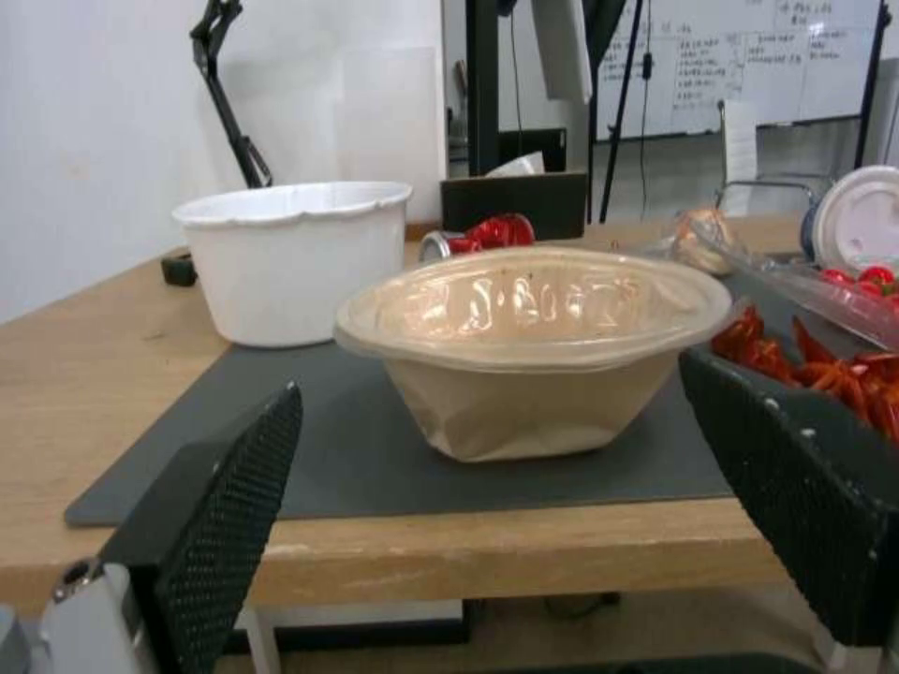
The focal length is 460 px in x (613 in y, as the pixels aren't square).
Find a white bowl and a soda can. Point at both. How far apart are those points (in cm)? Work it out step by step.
White bowl: pixel (295, 256), depth ≈ 37.2 cm
Soda can: pixel (478, 235), depth ≈ 53.0 cm
Offset across the image ≈ 16.4 cm
Depth offset = 53.0 - 37.2 = 15.8 cm
Straight-line distance = sqrt(offset across the image^2 + depth offset^2) = sqrt(16.4^2 + 15.8^2) = 22.8 cm
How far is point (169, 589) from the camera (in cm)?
6.8
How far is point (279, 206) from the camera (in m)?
0.54
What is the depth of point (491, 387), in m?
0.21
